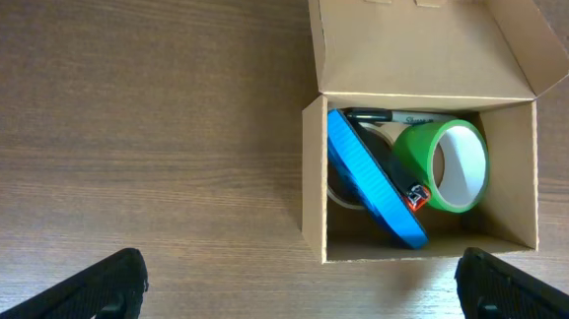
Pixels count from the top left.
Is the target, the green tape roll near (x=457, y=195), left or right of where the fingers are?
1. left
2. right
2
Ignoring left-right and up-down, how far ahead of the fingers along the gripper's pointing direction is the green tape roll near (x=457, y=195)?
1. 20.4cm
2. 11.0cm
1
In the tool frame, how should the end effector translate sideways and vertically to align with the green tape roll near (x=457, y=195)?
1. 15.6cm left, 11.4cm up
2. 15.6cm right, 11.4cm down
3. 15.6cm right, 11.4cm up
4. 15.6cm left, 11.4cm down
2
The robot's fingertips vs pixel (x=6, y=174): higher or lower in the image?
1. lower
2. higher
1
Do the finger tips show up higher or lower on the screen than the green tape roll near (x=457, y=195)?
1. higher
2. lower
2
